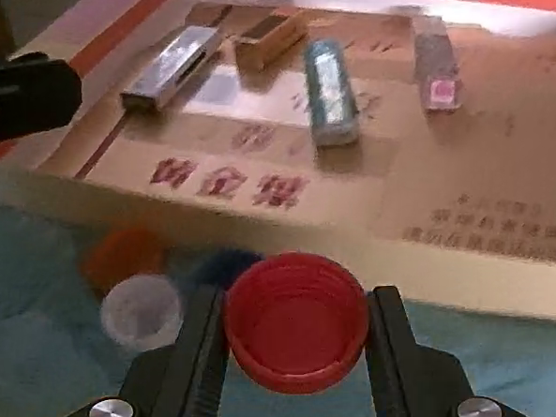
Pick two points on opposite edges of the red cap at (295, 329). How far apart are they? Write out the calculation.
Actual span ≈ 3.0 cm
Opposite edges: (291, 252), (300, 394)
Span in pixels = √((300 − 291)² + (394 − 252)²) = 142 px
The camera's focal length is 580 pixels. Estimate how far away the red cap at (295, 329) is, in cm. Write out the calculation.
Depth = focal length × actual span / span in pixels = 580 × 3.0 / 142 = 12.3 cm
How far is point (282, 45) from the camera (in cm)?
35.0
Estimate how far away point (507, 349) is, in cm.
18.7
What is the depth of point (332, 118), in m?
0.277
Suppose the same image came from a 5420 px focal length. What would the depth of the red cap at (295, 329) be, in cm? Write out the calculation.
Depth = focal length × actual span / span in pixels = 5420 × 3.0 / 142 = 114.5 cm
